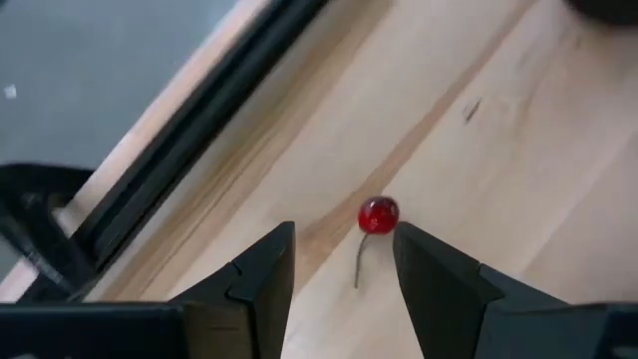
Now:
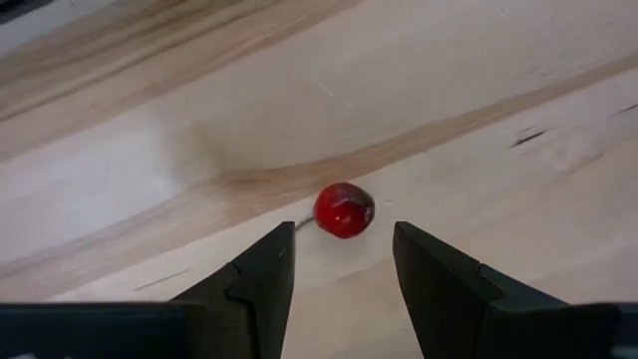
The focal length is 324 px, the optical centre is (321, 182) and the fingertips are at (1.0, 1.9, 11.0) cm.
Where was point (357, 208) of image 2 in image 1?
[384, 207]
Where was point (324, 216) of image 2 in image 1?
[364, 223]
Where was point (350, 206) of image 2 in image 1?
[377, 206]
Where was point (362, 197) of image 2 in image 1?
[385, 200]
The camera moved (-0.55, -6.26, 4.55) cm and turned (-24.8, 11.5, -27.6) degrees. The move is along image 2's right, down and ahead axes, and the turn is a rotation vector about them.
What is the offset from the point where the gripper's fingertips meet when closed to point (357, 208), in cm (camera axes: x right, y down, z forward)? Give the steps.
In image 1: (384, 207)
Lens distortion: small
With the camera's turn undone = (384, 207) rotated by (24.8, -11.5, 27.6) degrees = (336, 80)
Disparity in y = 80 - 208 = -128 px
Pixels from centre = 80 - 182 = -102 px
Depth = (focal length · move down - pixels from centre · move ahead) / disparity = (324 · (-6.26) - (-102) · 4.55) / (-128) = (-2028.24 - (-464.1)) / (-128) = -1564.14 / (-128) = 12.2 cm
Right of the camera = (x - centre x) · depth / focal length = (357 - 321) · 12.2 / 324 = 1.4 cm
Down from the camera = (y - centre y) · depth / focal length = (208 - 182) · 12.2 / 324 = 1.0 cm
From the fingertips = (right, down, depth) - fingertips = (1.4, 1.0, 12.2) - (1.0, 1.9, 11.0) = (0.4, -0.9, 1.2) cm
Between the fingers? no
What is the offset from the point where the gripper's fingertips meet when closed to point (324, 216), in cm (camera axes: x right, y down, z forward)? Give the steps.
In image 1: (364, 223)
Lens distortion: small
With the camera's turn undone = (364, 223) rotated by (24.8, -11.5, 27.6) degrees = (310, 85)
Disparity in y = 85 - 216 = -131 px
Pixels from centre = 85 - 182 = -97 px
Depth = (focal length · move down - pixels from centre · move ahead) / disparity = (324 · (-6.26) - (-97) · 4.55) / (-131) = (-2028.24 - (-441.35)) / (-131) = -1586.89 / (-131) = 12.1 cm
Right of the camera = (x - centre x) · depth / focal length = (324 - 321) · 12.1 / 324 = 0.1 cm
Down from the camera = (y - centre y) · depth / focal length = (216 - 182) · 12.1 / 324 = 1.3 cm
From the fingertips = (right, down, depth) - fingertips = (0.1, 1.3, 12.1) - (1.0, 1.9, 11.0) = (-0.9, -0.6, 1.1) cm
Between the fingers? maybe
